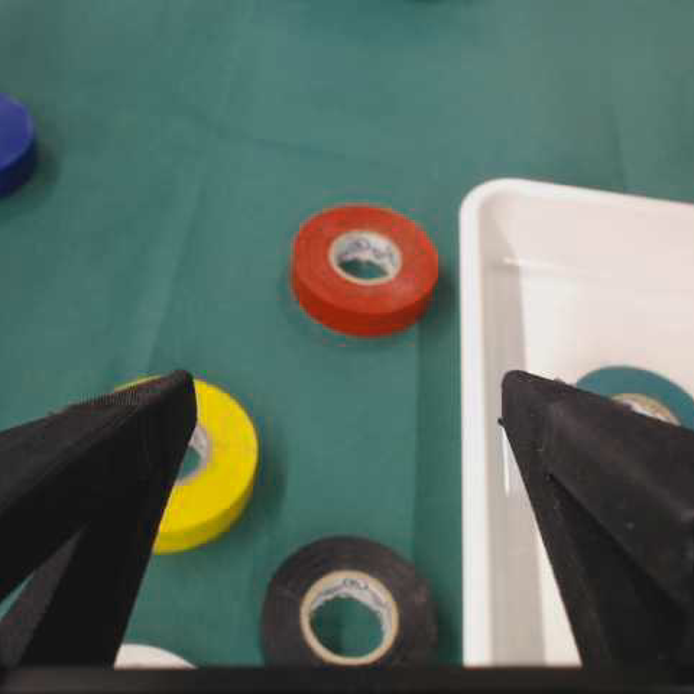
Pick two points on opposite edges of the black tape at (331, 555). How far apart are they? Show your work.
Physical span ~ 6.3 cm
Edge pixels: (265, 601), (431, 601)
Span in pixels = 431 - 265 = 166 px
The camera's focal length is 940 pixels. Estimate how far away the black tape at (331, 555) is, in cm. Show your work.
Depth = focal length * physical span / span in pixels = 940 * 6.3 / 166 = 35.7 cm
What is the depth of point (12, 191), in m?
0.47
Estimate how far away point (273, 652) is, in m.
0.34
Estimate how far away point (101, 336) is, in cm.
42.6
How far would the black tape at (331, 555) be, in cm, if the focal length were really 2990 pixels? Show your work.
Depth = focal length * physical span / span in pixels = 2990 * 6.3 / 166 = 113.5 cm
